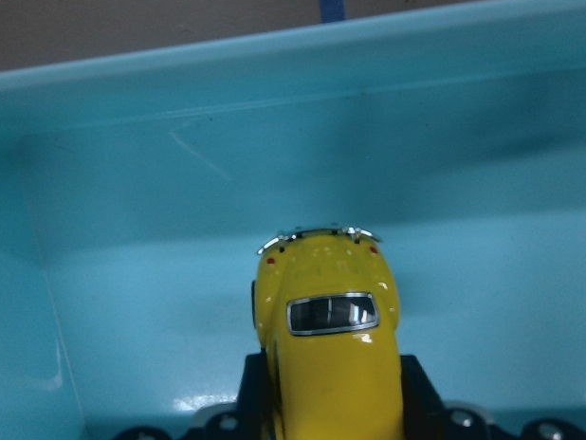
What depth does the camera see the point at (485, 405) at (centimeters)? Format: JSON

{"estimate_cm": 21.4}

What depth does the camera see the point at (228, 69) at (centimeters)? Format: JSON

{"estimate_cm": 11.2}

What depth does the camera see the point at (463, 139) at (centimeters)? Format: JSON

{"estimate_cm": 18.7}

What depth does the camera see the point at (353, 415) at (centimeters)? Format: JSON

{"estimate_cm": 12.2}

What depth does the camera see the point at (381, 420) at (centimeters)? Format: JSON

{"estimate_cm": 12.3}

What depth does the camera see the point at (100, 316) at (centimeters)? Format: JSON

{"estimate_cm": 23.2}

